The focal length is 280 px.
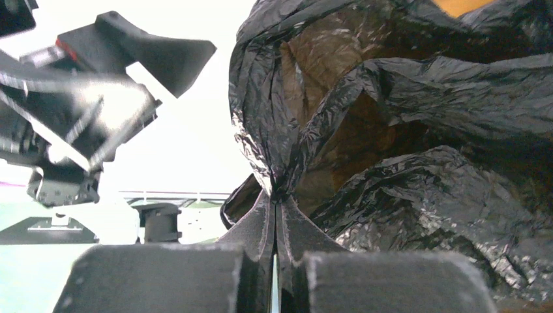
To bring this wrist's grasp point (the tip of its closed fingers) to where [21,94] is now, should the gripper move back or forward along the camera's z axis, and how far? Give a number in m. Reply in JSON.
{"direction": "forward", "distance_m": 0.035}

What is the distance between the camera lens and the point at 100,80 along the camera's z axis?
178 mm

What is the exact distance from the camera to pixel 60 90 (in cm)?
18.2

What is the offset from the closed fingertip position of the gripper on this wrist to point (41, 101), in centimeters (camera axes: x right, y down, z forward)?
(-15.8, -5.4, 3.7)

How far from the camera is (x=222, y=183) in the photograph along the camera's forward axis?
0.912m

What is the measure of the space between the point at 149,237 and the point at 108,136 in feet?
1.239

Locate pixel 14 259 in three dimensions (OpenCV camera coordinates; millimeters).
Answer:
(-564, 221, 595)

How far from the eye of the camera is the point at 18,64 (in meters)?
0.181

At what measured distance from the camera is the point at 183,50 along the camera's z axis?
9.68 inches

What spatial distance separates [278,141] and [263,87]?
0.025 meters

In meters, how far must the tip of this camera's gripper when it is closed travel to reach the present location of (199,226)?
0.439

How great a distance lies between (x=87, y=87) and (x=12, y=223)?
0.724 m

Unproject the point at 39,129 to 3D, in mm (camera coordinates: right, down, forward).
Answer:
(-169, -19, 196)

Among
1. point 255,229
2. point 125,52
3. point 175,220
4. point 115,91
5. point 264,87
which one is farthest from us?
point 175,220

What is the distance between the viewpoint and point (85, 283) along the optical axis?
30mm

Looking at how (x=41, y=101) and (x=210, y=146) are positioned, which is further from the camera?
(x=210, y=146)

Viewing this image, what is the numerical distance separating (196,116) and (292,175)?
66.8 centimetres

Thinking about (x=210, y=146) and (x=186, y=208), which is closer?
(x=186, y=208)

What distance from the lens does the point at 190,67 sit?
254 millimetres

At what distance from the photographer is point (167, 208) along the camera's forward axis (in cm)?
54.8

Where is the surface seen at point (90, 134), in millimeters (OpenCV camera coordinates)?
(-134, -16, 198)

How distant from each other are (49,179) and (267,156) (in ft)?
1.003

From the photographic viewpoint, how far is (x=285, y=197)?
0.116 metres

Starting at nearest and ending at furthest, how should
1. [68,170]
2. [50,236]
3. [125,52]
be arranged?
[125,52] < [68,170] < [50,236]

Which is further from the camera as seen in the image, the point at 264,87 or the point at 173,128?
the point at 173,128

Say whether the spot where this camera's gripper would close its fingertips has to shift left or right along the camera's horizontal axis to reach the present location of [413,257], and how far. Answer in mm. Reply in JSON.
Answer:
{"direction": "right", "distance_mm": 17}

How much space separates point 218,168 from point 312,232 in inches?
31.98
